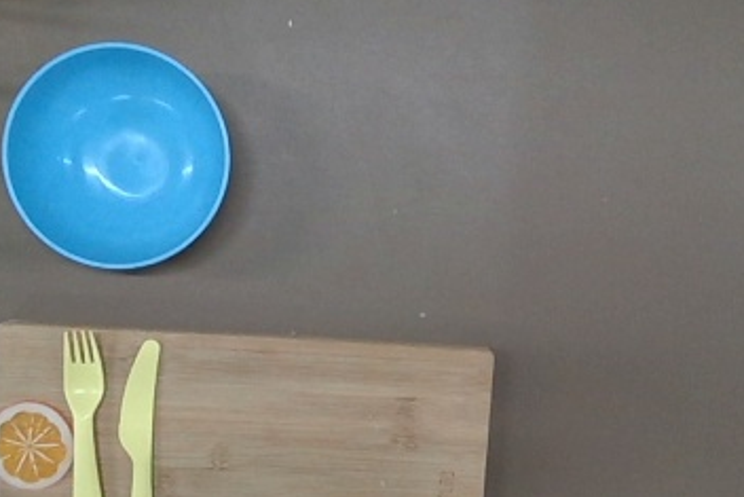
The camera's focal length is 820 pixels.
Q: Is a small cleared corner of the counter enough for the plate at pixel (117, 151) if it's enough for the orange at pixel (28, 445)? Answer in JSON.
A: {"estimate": "no"}
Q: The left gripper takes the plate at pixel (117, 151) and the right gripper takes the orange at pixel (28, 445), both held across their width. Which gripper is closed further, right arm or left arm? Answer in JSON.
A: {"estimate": "right arm"}
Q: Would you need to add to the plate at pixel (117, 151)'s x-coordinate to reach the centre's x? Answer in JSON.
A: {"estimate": "yes"}
